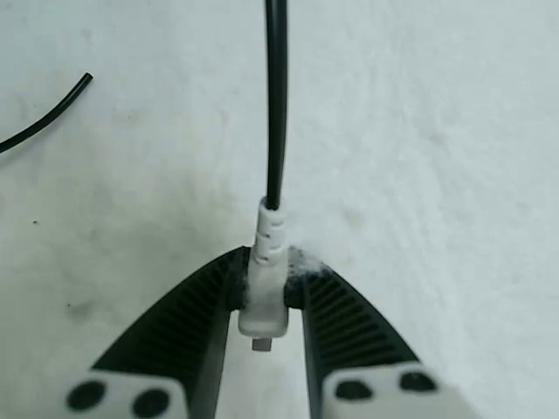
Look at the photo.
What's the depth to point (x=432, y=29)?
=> 17.9 cm.
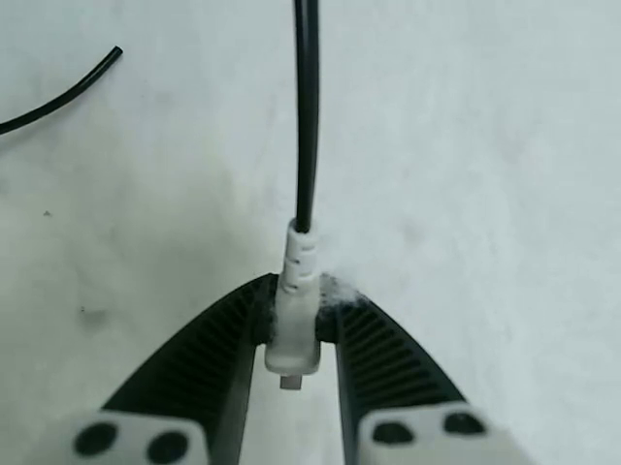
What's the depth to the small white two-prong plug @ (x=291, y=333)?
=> 12.3 cm.
